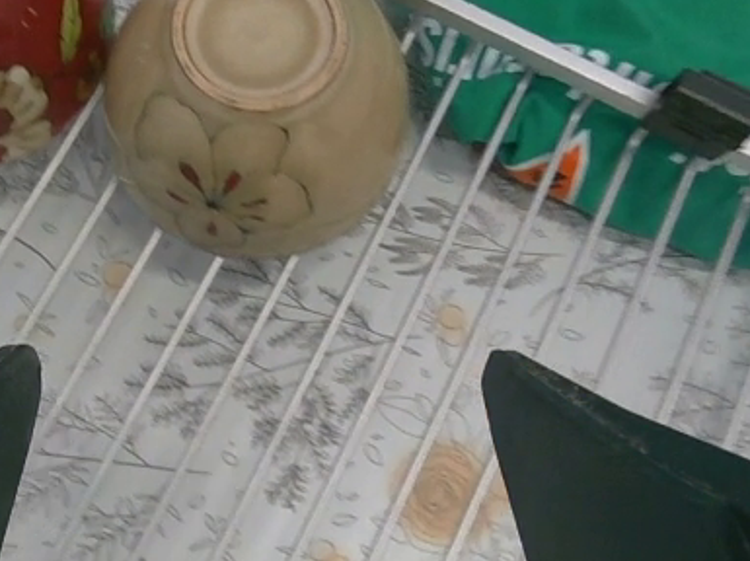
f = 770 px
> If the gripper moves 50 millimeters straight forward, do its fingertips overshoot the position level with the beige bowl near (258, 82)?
No
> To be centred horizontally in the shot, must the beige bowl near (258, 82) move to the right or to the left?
right
